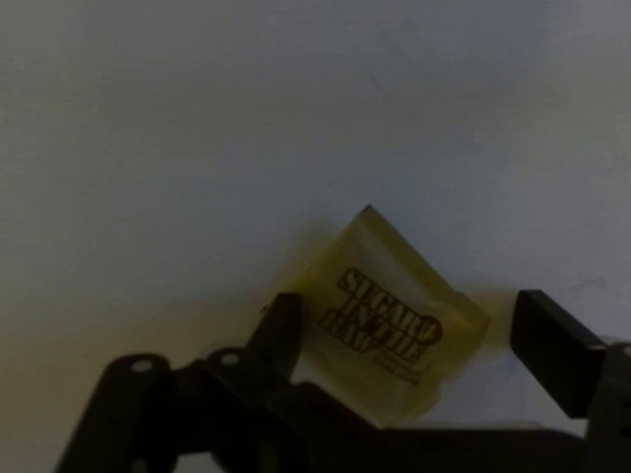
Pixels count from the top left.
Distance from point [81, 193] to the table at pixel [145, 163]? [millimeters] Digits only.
22
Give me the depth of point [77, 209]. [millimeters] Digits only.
153
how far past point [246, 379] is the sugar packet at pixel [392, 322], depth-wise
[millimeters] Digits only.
31
